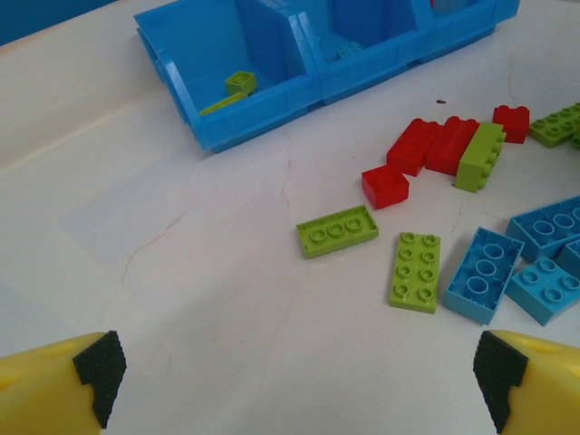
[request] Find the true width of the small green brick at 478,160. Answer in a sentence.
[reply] The small green brick at 478,160 measures 2.8 cm across.
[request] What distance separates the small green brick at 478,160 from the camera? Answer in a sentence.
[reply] The small green brick at 478,160 lies at roughly 29.8 cm from the camera.
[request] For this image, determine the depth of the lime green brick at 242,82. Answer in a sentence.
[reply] The camera is separated from the lime green brick at 242,82 by 48.1 cm.
